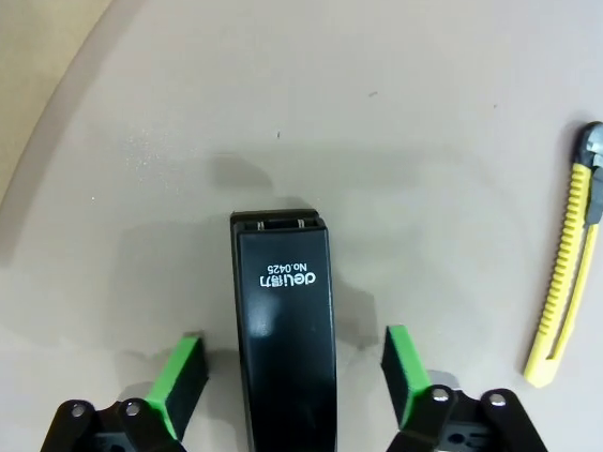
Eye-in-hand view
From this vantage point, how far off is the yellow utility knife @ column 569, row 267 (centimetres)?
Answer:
16.7 centimetres
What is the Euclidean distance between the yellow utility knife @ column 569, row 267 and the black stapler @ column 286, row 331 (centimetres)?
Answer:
15.2 centimetres
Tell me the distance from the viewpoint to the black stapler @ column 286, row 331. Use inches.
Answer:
4.5 inches
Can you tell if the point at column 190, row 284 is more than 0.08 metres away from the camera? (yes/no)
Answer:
Yes
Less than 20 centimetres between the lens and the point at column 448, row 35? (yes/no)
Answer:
Yes
